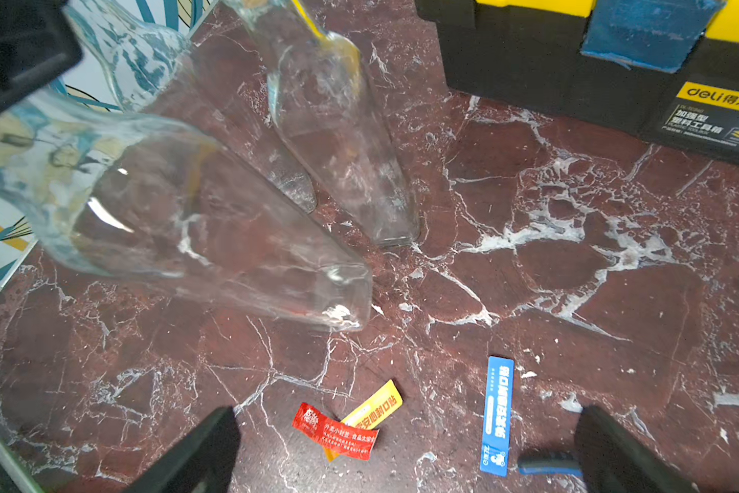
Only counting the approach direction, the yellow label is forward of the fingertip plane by 14.3 cm.
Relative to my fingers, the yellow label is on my left.
